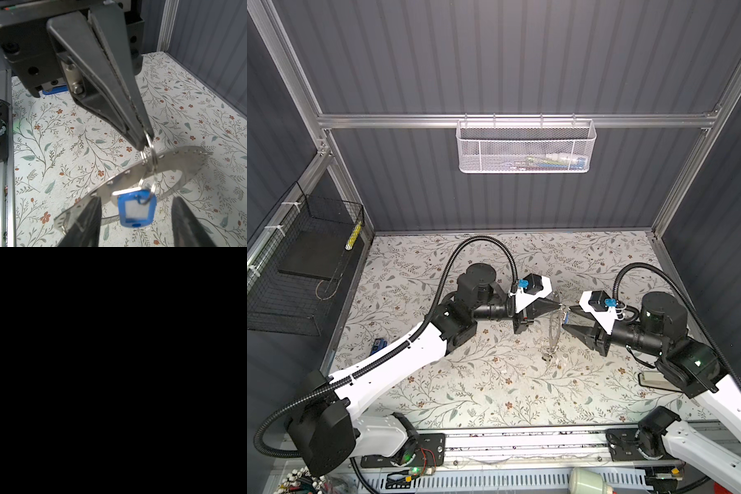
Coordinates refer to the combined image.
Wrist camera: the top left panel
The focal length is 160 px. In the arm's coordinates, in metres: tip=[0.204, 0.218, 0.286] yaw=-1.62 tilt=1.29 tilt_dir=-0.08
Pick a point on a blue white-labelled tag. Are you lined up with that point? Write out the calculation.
Blue white-labelled tag: pixel (137, 210)
Going straight down, the gripper lands at: (135, 205)
Error right in the picture: about 0.000 m
Error up in the picture: about -0.004 m
Picture right, in the arm's axes = (cos(yaw), sin(yaw)) = (cos(-1.62), sin(-1.62)) = (-0.049, -0.999)
Picture up, in the arm's axes = (-sin(yaw), cos(yaw)) = (0.999, -0.049)
Move = error right * picture right + error up * picture up = 0.000 * (-0.049, -0.999) + (-0.004) * (0.999, -0.049) = (-0.004, 0.000) m
New position = tip + move = (0.204, 0.218) + (-0.004, 0.000) = (0.200, 0.218) m
Length of the move = sqrt((-0.004)^2 + 0.000^2) = 0.004 m
Lined up (within 0.02 m)? 0.004 < 0.02, so yes
